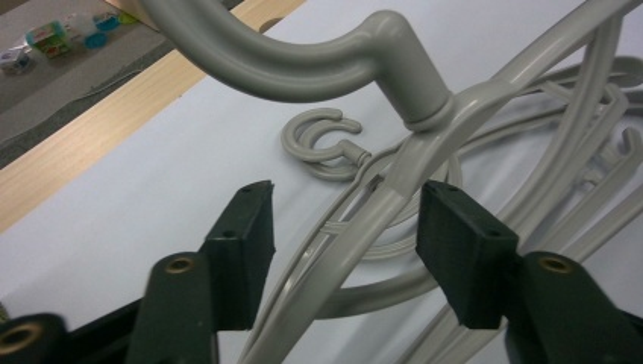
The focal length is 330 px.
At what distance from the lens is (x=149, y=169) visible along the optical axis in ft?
0.930

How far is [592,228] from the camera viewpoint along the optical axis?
0.720 feet

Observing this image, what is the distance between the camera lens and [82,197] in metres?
0.276

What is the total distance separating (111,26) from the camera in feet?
5.279

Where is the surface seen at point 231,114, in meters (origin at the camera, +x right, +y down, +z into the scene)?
(-0.084, -0.063, 0.306)

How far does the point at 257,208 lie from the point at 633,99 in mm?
310

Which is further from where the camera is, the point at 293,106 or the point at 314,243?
the point at 293,106

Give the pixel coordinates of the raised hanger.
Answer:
[395, 163]

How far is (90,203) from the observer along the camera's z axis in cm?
27.2

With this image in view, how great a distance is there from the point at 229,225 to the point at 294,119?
0.716ft

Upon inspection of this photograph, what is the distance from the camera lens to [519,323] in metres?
0.062

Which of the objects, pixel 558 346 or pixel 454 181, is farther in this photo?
pixel 454 181

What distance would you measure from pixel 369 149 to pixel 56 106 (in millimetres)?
1603

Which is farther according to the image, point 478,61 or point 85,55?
point 85,55

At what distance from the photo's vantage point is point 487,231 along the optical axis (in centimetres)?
7.3

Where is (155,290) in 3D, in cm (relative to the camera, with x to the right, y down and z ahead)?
(-3.0, 2.0, 5.9)

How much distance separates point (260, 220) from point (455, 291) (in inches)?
2.04

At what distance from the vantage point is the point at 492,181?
246mm
